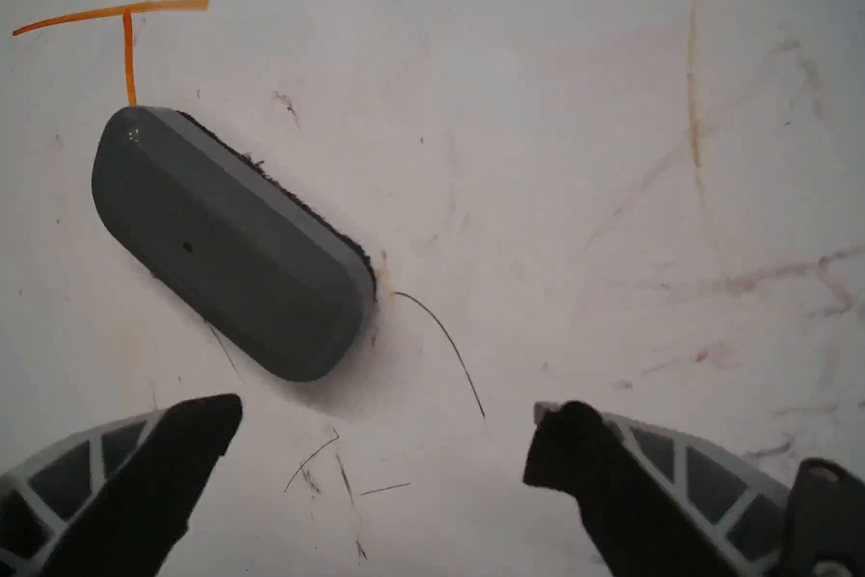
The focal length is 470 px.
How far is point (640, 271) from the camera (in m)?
0.143
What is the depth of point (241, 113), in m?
0.172
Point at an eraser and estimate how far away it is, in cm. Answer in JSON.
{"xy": [230, 244], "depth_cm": 16.2}
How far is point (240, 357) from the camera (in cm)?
21.1
